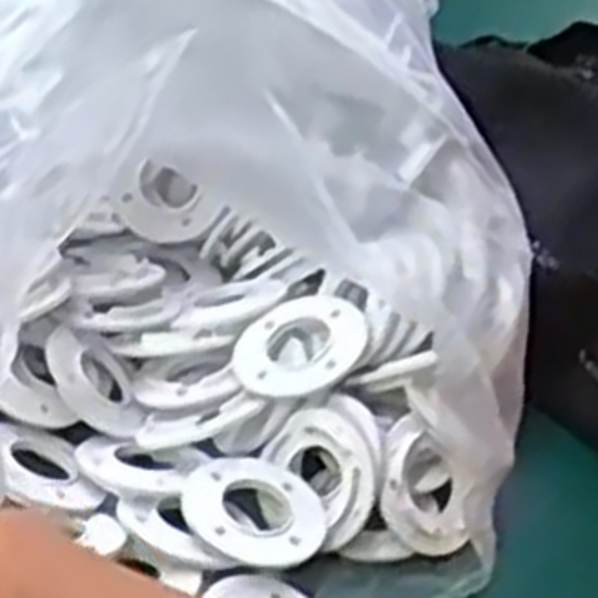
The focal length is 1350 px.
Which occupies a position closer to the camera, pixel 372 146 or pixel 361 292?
pixel 361 292

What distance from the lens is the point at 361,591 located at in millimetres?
420

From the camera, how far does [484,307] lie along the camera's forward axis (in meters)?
0.443

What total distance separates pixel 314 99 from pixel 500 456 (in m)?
0.139

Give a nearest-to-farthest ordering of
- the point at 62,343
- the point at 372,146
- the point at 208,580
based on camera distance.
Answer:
the point at 208,580 < the point at 62,343 < the point at 372,146

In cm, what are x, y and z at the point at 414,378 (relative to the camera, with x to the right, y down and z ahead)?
(3.7, 2.5, 43.3)

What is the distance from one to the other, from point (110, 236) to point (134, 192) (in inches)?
0.74

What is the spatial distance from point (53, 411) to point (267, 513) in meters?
0.077

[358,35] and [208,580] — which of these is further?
[358,35]

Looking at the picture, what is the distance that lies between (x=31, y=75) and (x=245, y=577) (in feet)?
0.534

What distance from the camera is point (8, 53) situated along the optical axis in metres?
0.417

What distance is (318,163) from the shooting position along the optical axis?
46.9cm

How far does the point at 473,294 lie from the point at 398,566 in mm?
91

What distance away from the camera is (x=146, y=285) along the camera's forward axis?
0.469 meters

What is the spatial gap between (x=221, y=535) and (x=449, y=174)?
0.152 m

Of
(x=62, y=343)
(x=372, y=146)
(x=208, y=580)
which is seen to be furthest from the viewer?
(x=372, y=146)

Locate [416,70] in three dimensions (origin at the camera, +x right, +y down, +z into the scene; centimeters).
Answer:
(4.1, -7.9, 47.9)

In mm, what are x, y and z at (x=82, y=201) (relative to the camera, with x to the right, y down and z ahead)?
(-63, -28, 393)

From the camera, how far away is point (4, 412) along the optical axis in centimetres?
42.8

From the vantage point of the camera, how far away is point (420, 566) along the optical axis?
1.405ft

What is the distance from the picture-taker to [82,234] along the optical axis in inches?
19.84

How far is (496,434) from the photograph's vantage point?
430 millimetres
